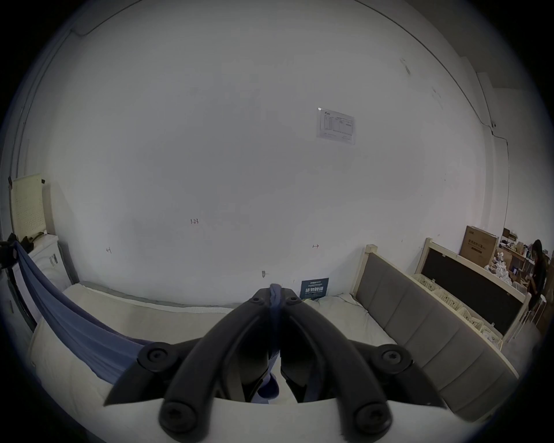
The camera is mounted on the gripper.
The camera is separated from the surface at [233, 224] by 744 mm.
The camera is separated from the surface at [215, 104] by 582 mm.
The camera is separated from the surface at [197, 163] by 642 mm.
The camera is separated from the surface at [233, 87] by 572 mm.
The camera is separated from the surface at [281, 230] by 797 mm.
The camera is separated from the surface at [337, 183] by 787 mm.
